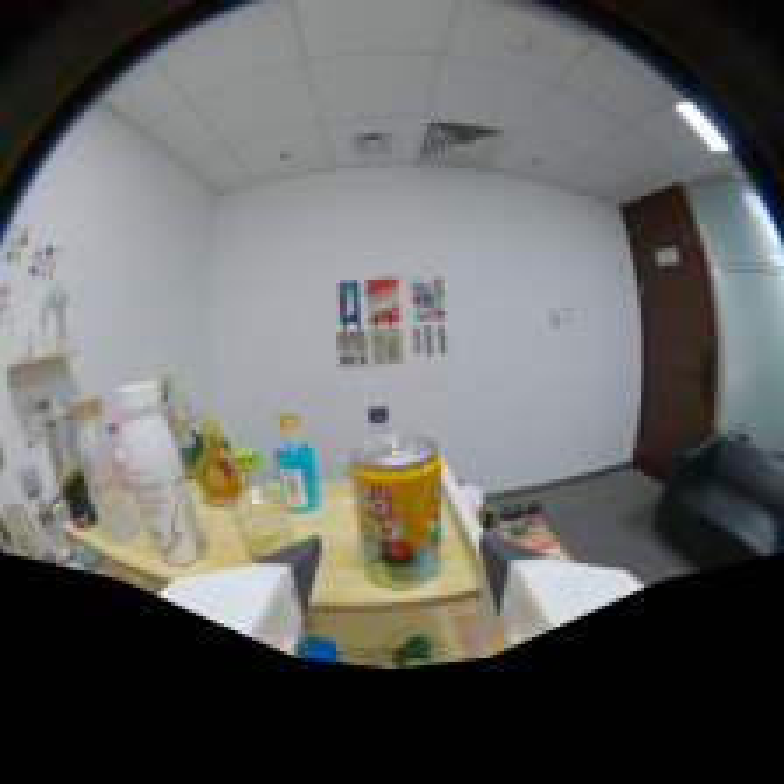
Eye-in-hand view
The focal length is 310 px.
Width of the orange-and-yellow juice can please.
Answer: 4.7 centimeters.
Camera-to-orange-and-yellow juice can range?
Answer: 15.7 centimeters.
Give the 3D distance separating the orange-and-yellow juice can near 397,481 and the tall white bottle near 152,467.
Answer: 17.4 centimeters.
